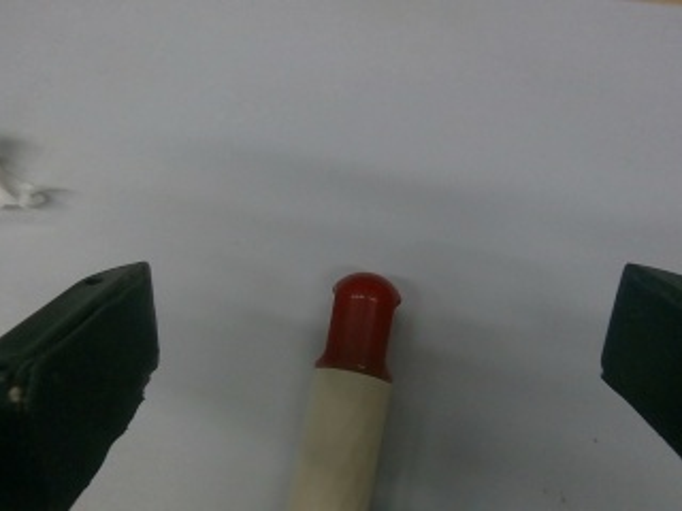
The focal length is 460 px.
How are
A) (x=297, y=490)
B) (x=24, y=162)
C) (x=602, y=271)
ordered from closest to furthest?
(x=297, y=490)
(x=602, y=271)
(x=24, y=162)

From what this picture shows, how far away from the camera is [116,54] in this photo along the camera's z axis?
0.669 ft

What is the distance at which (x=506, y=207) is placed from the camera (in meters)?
0.17

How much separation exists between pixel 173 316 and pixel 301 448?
6.4 centimetres

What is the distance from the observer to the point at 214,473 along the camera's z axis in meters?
0.14

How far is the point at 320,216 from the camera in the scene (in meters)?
0.17

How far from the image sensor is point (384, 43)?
20.2 centimetres

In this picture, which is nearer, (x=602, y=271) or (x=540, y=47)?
(x=602, y=271)

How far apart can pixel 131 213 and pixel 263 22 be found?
107mm

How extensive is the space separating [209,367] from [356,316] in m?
0.05

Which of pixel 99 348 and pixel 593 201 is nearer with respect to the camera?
pixel 99 348

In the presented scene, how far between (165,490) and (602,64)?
22.7 cm

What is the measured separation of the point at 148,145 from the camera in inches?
7.26

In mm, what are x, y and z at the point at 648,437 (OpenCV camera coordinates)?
(92, 54, 139)

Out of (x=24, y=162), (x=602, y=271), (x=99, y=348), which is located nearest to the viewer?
(x=99, y=348)

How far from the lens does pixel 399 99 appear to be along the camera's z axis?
190 millimetres

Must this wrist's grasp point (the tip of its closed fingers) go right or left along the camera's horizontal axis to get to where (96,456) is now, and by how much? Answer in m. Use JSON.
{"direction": "left", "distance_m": 0.043}

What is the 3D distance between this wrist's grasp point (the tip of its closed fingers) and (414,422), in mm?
56

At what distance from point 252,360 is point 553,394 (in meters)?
0.10

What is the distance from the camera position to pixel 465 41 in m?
0.20

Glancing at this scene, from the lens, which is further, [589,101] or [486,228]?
[589,101]

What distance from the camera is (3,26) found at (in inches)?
8.38

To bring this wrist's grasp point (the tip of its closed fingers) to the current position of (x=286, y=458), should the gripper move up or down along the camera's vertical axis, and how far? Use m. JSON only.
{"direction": "down", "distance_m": 0.055}

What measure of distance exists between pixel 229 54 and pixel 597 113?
155 millimetres

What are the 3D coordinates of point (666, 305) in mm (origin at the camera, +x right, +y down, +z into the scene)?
(53, 8, 77)

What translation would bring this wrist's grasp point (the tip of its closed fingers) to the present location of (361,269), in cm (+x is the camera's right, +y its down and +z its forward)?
(0.0, -0.2, 4.9)

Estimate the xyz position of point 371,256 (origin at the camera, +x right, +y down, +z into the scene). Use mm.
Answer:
(11, 0, 164)
